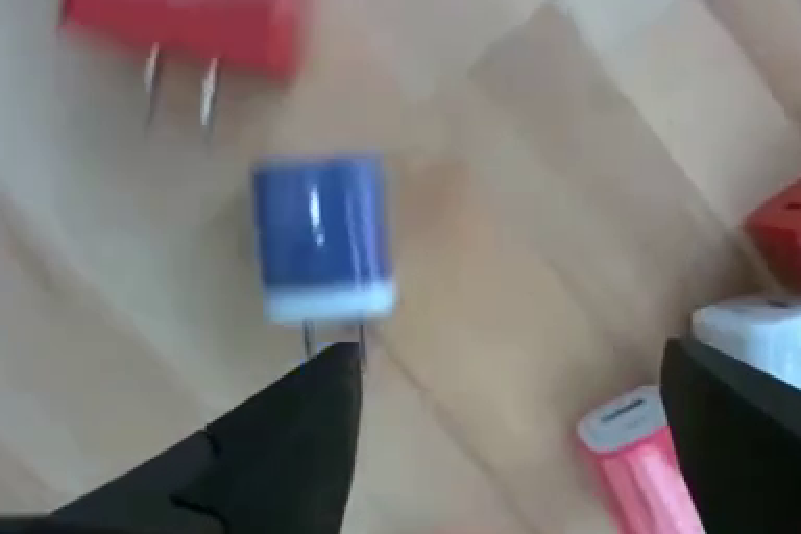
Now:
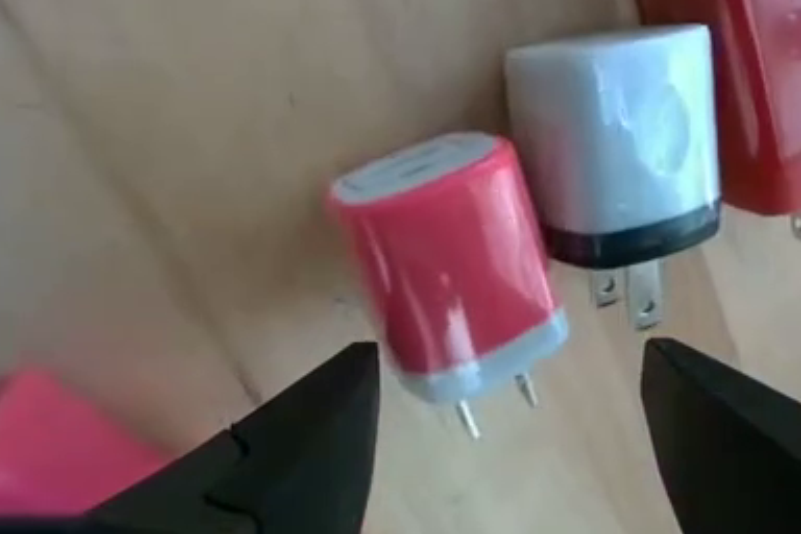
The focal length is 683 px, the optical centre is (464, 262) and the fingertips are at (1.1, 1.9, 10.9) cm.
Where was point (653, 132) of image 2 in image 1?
[799, 374]
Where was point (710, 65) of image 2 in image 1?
out of view
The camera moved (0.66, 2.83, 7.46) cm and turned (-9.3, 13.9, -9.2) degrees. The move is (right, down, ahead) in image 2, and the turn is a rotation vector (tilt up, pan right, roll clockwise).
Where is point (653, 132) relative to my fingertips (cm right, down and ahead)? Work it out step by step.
In image 1: (799, 374)
Lens distortion: small
With the camera's turn undone = (799, 374) rotated by (9.3, -13.9, 9.2) degrees = (597, 292)
Disparity in y = 292 - 132 = 160 px
Pixels from centre = 292 - 262 = 30 px
Depth = (focal length * move down - pixels from centre * move ahead) / disparity = (683 * 2.83 - 30 * 7.46) / 160 = (1932.89 - 223.8) / 160 = 1709.09 / 160 = 10.7 cm
Right of the camera = (x - centre x) * depth / focal length = (653 - 464) * 10.7 / 683 = 3.0 cm
Down from the camera = (y - centre y) * depth / focal length = (132 - 262) * 10.7 / 683 = -2.0 cm
From the fingertips = (right, down, depth) - fingertips = (3.0, -2.0, 10.7) - (1.1, 1.9, 10.9) = (1.9, -3.9, -0.2) cm
Would the fingertips close on that exact spot? no
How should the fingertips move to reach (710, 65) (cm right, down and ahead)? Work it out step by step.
In image 1: out of view, so can't triangulate
Estimated depth ~ 10.6 cm
Right of the camera = (x - centre x) * depth / focal length = (710 - 464) * 10.6 / 683 = 3.8 cm
Down from the camera = (y - centre y) * depth / focal length = (65 - 262) * 10.6 / 683 = -3.1 cm
From the fingertips = (right, down, depth) - fingertips = (3.8, -3.1, 10.6) - (1.1, 1.9, 10.9) = (2.7, -5.0, -0.3) cm
Would the fingertips close on that exact spot? no
